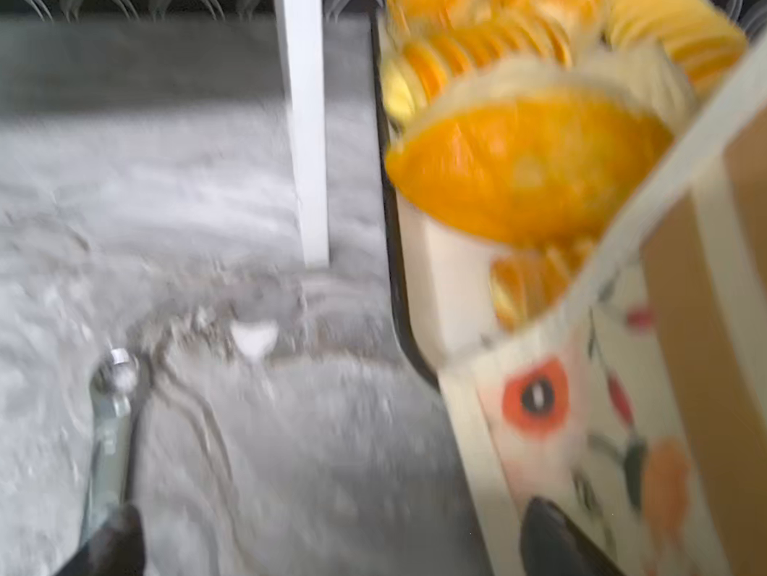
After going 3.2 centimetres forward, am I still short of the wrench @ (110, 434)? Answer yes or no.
yes
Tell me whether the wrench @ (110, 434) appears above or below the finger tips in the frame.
above
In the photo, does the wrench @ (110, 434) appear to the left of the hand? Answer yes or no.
yes
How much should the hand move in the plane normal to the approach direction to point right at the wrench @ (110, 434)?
left: 8.5 centimetres, down: 5.5 centimetres
